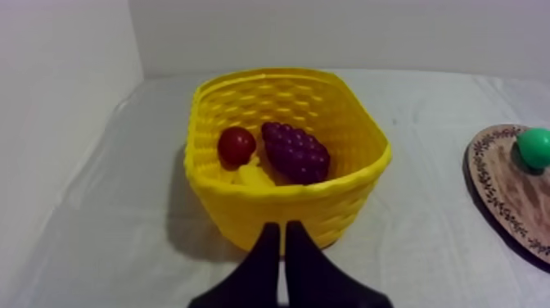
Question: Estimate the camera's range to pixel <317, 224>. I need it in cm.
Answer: 27.5 cm

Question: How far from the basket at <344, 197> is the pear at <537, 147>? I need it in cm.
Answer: 36.2 cm

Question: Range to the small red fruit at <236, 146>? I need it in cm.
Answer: 41.3 cm

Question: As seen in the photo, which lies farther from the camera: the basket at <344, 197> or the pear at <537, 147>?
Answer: the pear

